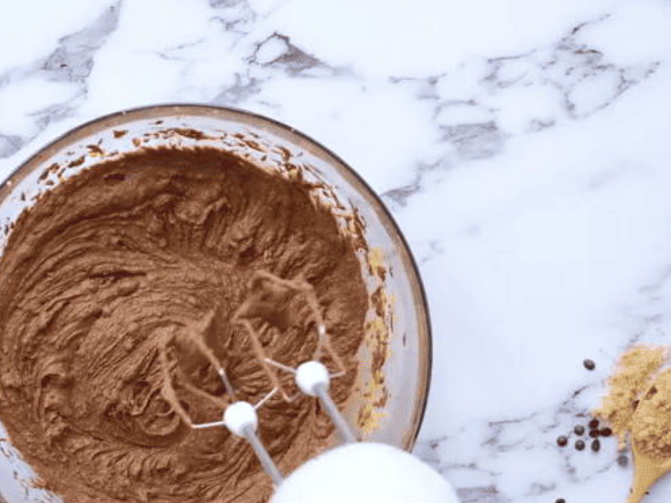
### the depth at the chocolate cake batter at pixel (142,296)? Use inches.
19.7 in

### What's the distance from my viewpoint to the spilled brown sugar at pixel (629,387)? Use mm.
537 mm

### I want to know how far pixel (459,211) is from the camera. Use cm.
54.1 cm

